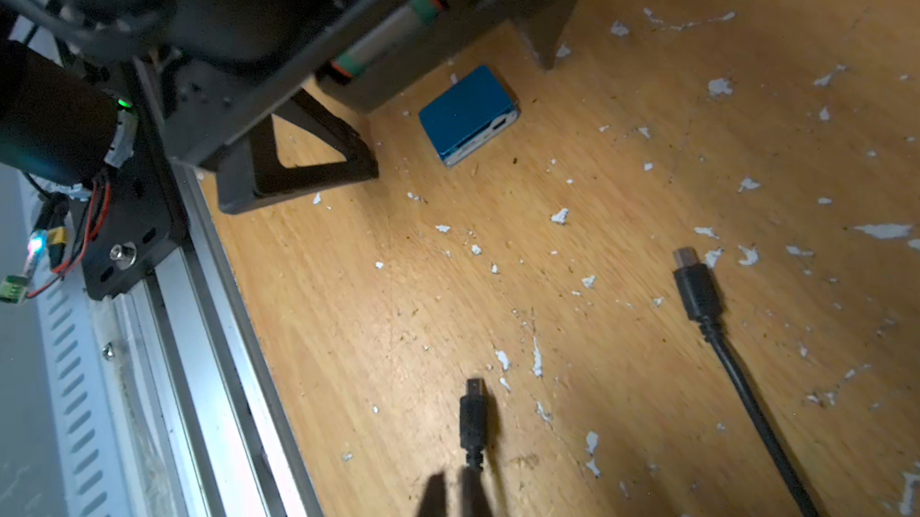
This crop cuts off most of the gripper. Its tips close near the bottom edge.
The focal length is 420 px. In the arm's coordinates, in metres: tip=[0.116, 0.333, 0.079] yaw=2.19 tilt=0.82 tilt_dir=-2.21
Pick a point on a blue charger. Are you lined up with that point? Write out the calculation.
Blue charger: pixel (474, 110)
Going straight down, the gripper lands at: (444, 494)
Gap right in the picture ≈ -0.006 m (as if seen from straight overhead; perspective puts the point's pixel right of the landing spot)
Gap up in the picture ≈ 0.141 m
Picture right, in the arm's axes = (cos(yaw), sin(yaw)) = (cos(2.19), sin(2.19)) = (-0.580, 0.814)
Picture up, in the arm's axes = (-sin(yaw), cos(yaw)) = (-0.814, -0.580)
Move = gap right * picture right + gap up * picture up = -0.006 * (-0.580, 0.814) + 0.141 * (-0.814, -0.580) = (-0.111, -0.087) m
New position = tip + move = (0.116, 0.333) + (-0.111, -0.087) = (0.005, 0.246) m
Length of the move = sqrt((-0.111)^2 + (-0.087)^2) = 0.141 m
Lined up (within 0.02 m)? 0.141 >= 0.02, so no
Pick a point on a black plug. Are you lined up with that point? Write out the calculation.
Black plug: pixel (474, 406)
Going straight down, the gripper lands at: (444, 494)
Gap right in the picture ≈ -0.010 m (as if seen from straight overhead; perspective puts the point's pixel right of the landing spot)
Gap up in the picture ≈ 0.017 m
Picture right, in the arm's axes = (cos(yaw), sin(yaw)) = (cos(2.19), sin(2.19)) = (-0.580, 0.814)
Picture up, in the arm's axes = (-sin(yaw), cos(yaw)) = (-0.814, -0.580)
Move = gap right * picture right + gap up * picture up = -0.010 * (-0.580, 0.814) + 0.017 * (-0.814, -0.580) = (-0.008, -0.018) m
New position = tip + move = (0.116, 0.333) + (-0.008, -0.018) = (0.108, 0.315) m
Length of the move = sqrt((-0.008)^2 + (-0.018)^2) = 0.01970 m
Lined up (within 0.02 m)? 0.01970 < 0.02, so yes
